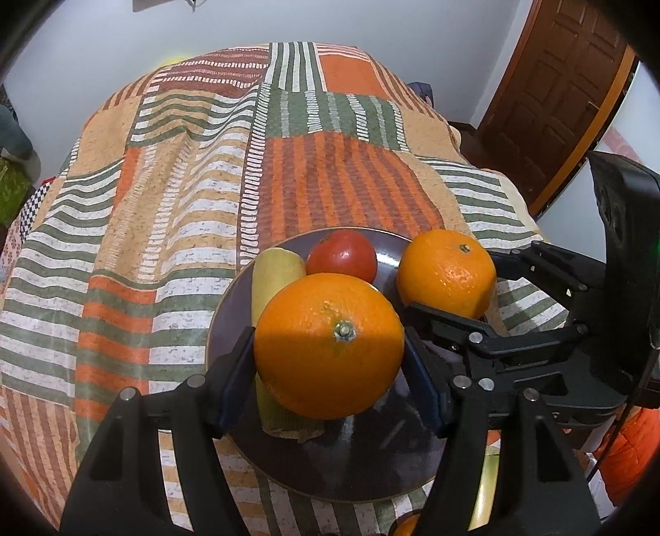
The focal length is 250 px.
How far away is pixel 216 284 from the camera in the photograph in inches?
6.55

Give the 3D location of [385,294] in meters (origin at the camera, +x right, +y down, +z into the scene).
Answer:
(0.039, 0.021, 0.181)

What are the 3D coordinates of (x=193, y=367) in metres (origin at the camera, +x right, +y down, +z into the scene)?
(-0.089, 0.066, 0.138)

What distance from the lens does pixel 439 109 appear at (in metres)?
1.500

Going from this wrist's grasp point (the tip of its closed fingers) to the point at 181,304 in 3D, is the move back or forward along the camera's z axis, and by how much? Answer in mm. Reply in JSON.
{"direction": "forward", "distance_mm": 23}

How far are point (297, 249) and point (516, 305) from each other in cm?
21.6

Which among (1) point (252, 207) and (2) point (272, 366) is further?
(1) point (252, 207)

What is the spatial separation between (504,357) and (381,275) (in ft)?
0.368

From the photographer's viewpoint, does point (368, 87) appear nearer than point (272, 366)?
No

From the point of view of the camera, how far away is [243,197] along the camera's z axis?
0.213m

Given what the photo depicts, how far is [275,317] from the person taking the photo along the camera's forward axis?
9.3 cm

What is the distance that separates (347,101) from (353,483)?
42.5 centimetres

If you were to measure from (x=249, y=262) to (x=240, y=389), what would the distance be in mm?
109

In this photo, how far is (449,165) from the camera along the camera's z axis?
0.972ft

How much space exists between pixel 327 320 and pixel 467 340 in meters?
0.068

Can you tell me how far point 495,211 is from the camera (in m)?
0.261

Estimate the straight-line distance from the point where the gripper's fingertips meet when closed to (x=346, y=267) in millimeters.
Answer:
43

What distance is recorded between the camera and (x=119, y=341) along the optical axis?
132 mm

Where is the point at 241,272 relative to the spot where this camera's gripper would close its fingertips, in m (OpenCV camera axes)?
(-0.063, -0.031, 0.039)

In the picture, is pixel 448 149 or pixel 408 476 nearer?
pixel 408 476

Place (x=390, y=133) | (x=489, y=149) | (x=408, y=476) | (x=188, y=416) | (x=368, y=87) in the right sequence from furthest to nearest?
1. (x=489, y=149)
2. (x=368, y=87)
3. (x=390, y=133)
4. (x=408, y=476)
5. (x=188, y=416)

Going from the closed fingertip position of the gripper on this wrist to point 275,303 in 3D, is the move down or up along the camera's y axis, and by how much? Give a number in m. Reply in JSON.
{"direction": "up", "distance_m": 0.020}

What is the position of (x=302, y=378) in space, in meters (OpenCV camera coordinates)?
(-0.010, 0.040, 0.083)

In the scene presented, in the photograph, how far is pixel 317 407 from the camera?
8.6 cm

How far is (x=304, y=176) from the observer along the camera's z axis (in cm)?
23.3

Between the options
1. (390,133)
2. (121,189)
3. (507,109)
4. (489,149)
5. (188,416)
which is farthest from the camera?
(489,149)

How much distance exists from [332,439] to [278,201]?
0.190m
